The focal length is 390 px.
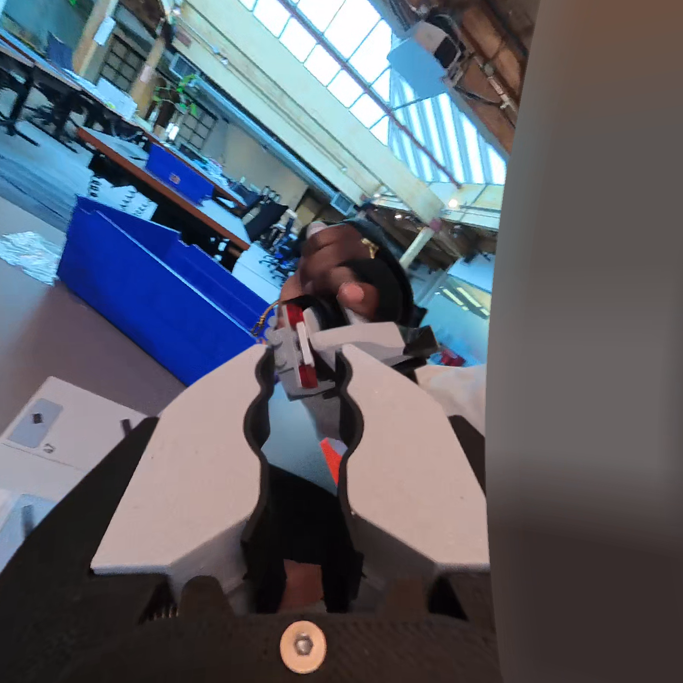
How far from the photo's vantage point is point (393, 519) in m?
0.068

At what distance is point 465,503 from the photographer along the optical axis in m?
0.072

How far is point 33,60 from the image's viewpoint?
3.147 m

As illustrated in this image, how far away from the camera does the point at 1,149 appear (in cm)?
325.2

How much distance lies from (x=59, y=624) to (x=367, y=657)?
1.70 inches

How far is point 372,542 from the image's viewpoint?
66 mm

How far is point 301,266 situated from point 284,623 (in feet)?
0.701

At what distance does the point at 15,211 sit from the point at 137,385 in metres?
0.400

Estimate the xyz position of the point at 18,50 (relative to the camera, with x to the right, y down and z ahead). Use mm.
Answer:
(-2622, -2314, 3160)

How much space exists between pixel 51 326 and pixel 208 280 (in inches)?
11.25

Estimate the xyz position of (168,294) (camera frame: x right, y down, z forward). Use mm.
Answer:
(-193, -49, 422)

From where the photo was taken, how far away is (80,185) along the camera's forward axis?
3876mm

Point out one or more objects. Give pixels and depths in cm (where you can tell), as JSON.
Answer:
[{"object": "assembly", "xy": [293, 356], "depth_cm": 14.7}, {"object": "instruction booklet", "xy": [42, 441], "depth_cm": 24.5}, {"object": "clear plastic bag", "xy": [17, 250]}, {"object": "blue bin", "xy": [153, 285], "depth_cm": 42.5}]

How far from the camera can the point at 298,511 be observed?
1.108ft

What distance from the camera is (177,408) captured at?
91 millimetres
